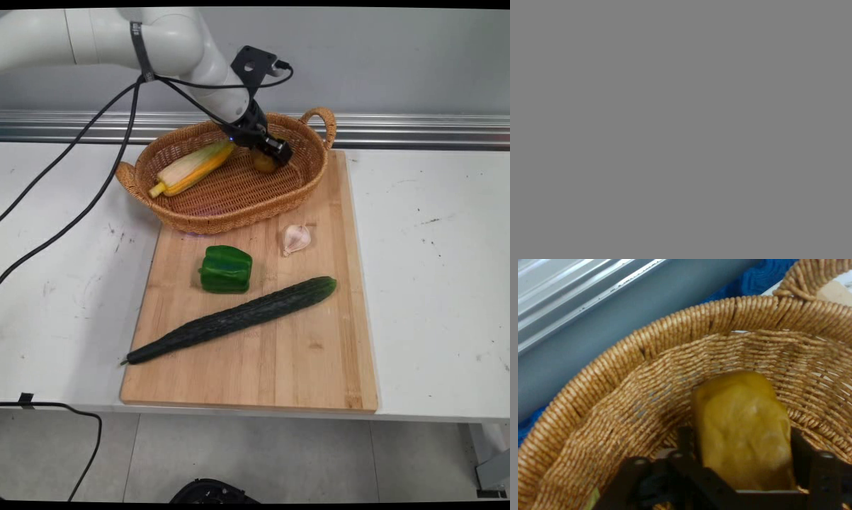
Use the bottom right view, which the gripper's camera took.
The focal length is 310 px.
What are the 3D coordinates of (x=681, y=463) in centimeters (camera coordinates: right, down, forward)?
(-0.1, 3.0, 12.0)

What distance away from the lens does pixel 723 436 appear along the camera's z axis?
5.80 inches

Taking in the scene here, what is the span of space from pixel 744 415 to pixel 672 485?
0.154 ft

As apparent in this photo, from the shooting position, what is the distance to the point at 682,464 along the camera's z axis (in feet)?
0.390

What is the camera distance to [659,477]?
125 mm

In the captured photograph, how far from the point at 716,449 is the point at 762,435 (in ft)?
0.073

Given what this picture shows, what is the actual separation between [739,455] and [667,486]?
0.119ft

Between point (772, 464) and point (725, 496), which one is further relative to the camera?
point (772, 464)

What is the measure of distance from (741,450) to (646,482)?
46 mm

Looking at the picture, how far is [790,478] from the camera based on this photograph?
14.0cm

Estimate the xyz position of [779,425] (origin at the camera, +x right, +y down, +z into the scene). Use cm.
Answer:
(4.4, 1.9, 14.7)

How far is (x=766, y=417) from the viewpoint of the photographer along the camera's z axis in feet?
0.487

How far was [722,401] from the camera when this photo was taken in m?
0.152

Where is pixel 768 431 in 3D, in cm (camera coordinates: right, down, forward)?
(3.8, 2.2, 14.5)

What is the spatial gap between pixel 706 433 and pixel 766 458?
0.029 meters

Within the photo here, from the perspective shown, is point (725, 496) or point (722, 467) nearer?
point (725, 496)

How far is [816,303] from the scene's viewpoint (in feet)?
0.506

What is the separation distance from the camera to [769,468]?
0.461 feet

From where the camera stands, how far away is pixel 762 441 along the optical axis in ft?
0.473

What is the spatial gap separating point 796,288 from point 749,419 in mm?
67
